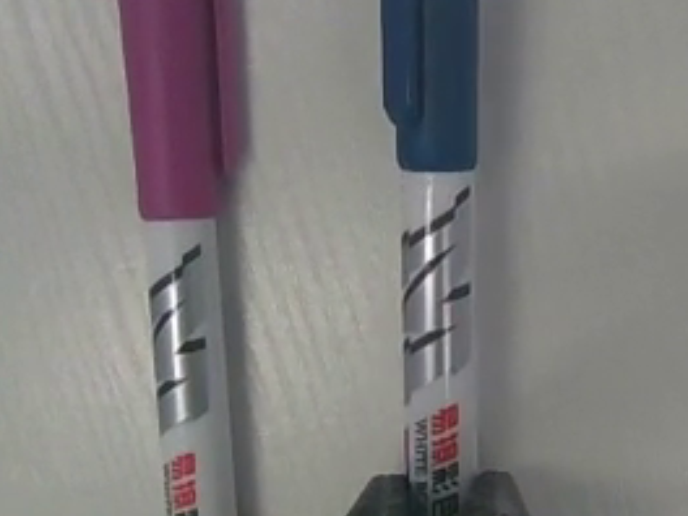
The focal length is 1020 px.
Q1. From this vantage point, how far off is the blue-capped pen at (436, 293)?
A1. roughly 5.4 inches

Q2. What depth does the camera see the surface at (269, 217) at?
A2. roughly 6.0 inches

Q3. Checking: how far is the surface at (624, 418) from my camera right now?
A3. roughly 5.7 inches

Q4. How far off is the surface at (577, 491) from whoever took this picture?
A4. roughly 5.8 inches

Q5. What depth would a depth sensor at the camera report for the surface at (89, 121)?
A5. roughly 6.2 inches

